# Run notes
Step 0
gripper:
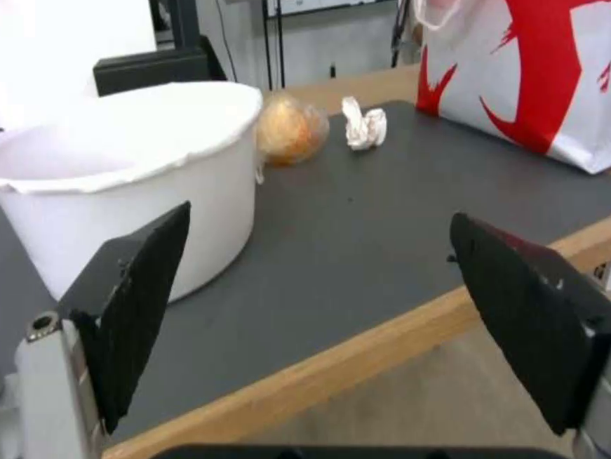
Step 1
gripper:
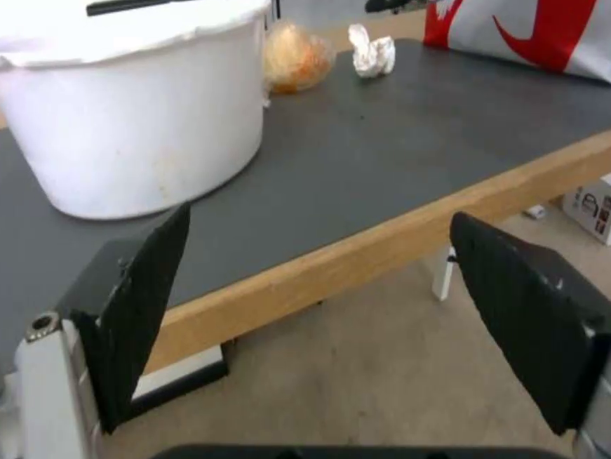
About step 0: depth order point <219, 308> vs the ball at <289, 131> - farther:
The ball at <289, 131>.
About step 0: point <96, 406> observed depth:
74 mm.
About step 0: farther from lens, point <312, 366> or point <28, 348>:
Point <312, 366>.
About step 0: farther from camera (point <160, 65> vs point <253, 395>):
Point <160, 65>.
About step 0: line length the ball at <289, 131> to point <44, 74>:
545 mm.
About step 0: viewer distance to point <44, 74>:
634 mm.
